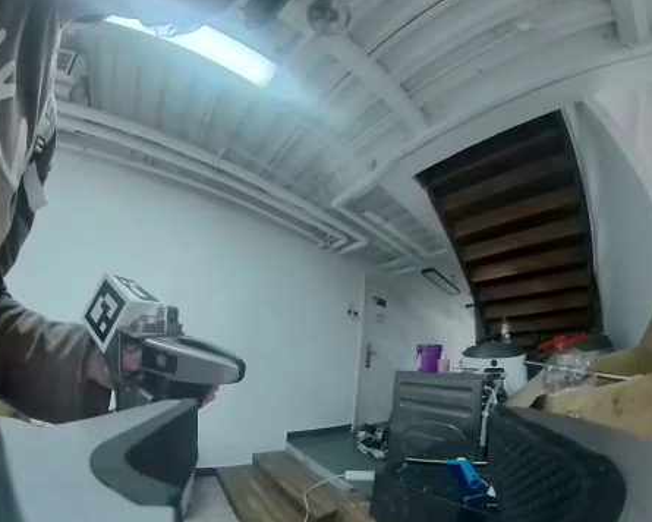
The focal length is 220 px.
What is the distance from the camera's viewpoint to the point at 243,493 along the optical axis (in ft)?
3.271

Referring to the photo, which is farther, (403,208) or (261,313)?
(403,208)

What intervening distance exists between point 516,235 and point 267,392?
277.4cm

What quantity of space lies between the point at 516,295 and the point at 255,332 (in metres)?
2.681

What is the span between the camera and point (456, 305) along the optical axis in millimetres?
4569

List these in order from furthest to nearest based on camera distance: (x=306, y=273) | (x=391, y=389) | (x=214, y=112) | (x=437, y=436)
(x=391, y=389), (x=306, y=273), (x=214, y=112), (x=437, y=436)

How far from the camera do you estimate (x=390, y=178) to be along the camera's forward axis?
1841 mm

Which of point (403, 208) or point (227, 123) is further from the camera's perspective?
point (403, 208)

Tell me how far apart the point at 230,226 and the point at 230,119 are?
969mm

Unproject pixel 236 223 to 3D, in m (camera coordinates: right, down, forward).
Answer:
(-0.891, -0.390, 2.161)

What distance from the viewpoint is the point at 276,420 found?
1779mm

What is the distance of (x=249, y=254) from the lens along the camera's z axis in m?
2.161

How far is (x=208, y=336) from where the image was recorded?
5.544 ft

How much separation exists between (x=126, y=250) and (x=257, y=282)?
1.192 metres

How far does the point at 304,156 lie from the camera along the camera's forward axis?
6.662 ft

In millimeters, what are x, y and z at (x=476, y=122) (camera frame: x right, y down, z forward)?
(984, -966, 1225)

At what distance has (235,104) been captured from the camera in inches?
62.12
